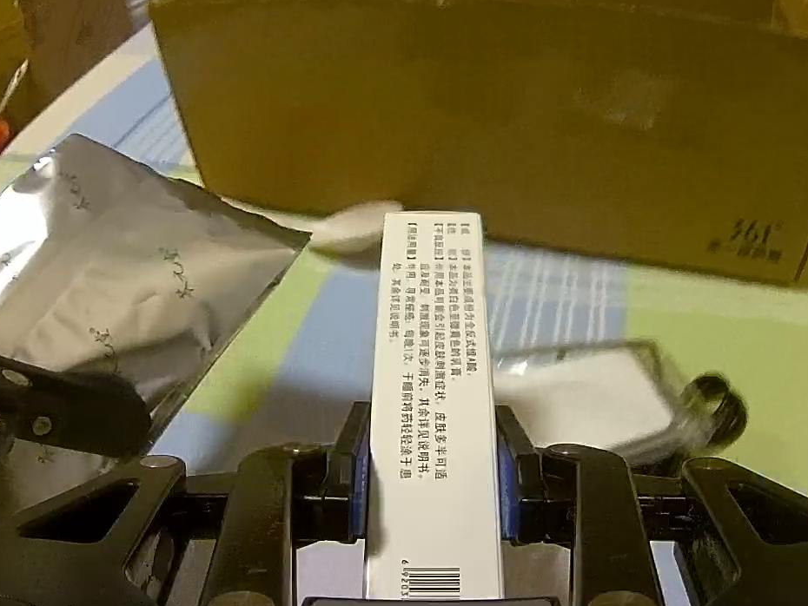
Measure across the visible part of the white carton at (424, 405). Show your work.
True size ≈ 2.3 cm
Edges: (372, 405), (493, 405)
Apparent size = 493 - 372 = 121 px
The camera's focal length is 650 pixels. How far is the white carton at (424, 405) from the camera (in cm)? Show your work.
Depth = focal length × true size / apparent size = 650 × 2.3 / 121 = 12.4 cm
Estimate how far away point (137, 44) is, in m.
0.60
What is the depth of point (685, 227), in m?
0.28
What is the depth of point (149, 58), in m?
0.56
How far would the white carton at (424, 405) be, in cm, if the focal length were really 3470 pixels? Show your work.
Depth = focal length × true size / apparent size = 3470 × 2.3 / 121 = 66.0 cm
